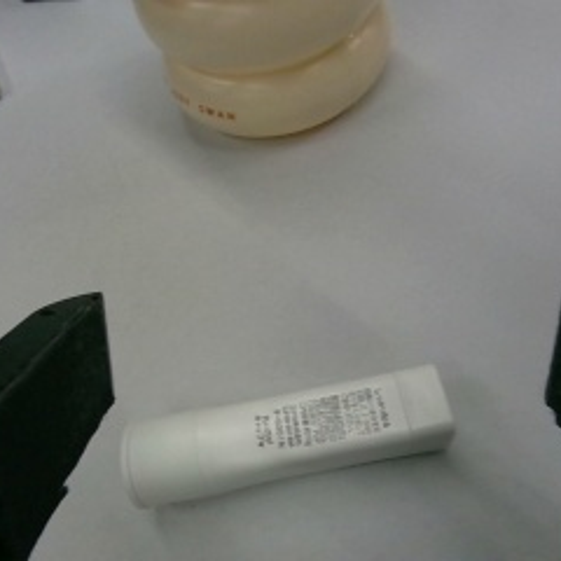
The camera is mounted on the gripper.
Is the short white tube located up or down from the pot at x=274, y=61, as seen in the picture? down
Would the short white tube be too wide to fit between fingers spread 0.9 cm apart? yes
